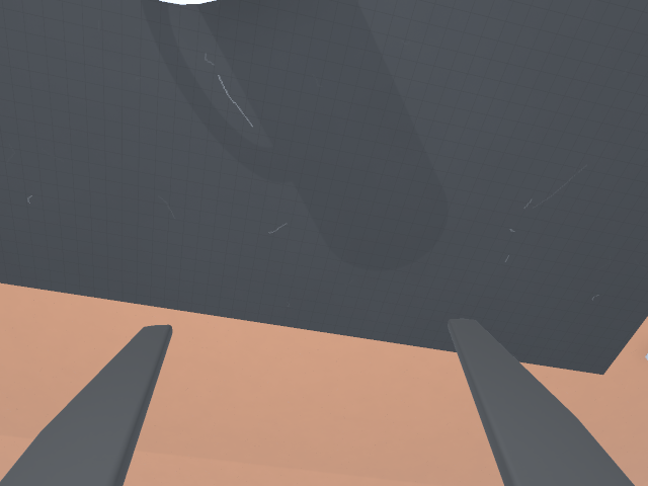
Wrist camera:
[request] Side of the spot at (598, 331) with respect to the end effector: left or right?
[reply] right
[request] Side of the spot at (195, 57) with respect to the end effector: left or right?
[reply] left
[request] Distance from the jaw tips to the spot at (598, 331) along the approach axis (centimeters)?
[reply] Estimated 16.1 centimeters.
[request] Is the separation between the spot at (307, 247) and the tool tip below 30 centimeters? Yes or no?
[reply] Yes
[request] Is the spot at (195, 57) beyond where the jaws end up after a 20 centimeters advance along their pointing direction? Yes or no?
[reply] No
